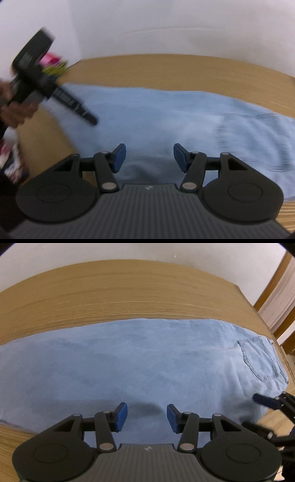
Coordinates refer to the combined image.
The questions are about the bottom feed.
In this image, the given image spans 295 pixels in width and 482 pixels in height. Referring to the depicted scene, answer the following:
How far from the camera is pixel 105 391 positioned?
0.166m

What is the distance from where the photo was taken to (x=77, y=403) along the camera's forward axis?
0.150 m

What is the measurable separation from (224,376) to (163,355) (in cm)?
11.3

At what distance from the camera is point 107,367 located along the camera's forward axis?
182mm

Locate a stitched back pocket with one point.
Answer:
[258, 358]

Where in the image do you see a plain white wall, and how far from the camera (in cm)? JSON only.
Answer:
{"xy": [129, 252], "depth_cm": 42.7}

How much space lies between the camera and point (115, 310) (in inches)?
10.00

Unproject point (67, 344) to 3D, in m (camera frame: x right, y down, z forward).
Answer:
(-0.129, -0.036, 0.189)

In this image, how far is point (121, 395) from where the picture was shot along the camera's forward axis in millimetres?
167

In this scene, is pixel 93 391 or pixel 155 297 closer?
pixel 93 391

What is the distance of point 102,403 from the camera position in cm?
15.7

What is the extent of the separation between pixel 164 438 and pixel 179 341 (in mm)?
155

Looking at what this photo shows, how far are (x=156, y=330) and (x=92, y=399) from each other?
5.90 inches

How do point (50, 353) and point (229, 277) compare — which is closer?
point (50, 353)

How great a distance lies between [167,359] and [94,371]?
0.109 meters

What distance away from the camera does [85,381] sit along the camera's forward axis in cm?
16.7

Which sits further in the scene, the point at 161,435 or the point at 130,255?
the point at 130,255

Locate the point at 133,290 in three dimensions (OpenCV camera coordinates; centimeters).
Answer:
(-3.9, -18.9, 29.8)

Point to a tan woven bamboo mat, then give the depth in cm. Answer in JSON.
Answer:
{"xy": [118, 290], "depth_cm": 28.8}

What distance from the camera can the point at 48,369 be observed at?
163mm
